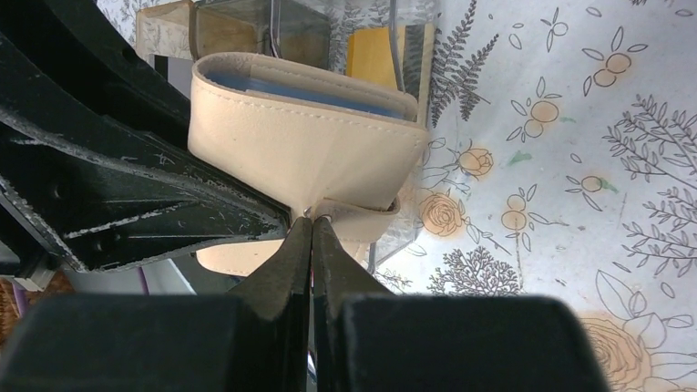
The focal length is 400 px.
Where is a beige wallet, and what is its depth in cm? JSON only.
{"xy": [328, 157], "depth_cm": 12.7}
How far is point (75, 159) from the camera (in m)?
0.133
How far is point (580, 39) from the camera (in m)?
0.194
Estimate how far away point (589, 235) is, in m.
0.199
